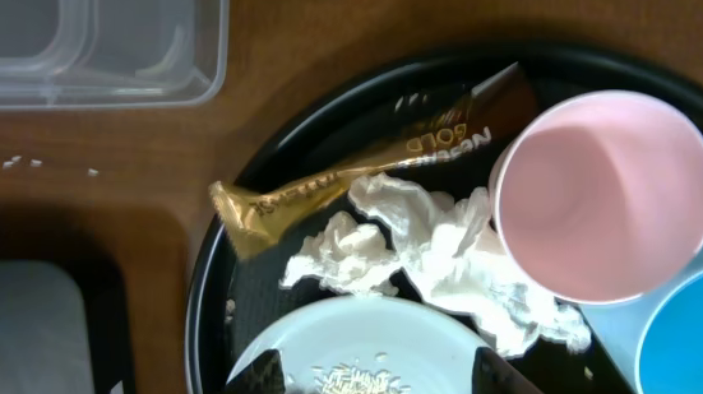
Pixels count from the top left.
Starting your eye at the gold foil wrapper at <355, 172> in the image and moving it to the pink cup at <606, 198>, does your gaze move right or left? right
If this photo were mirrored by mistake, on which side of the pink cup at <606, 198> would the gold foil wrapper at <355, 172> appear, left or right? right
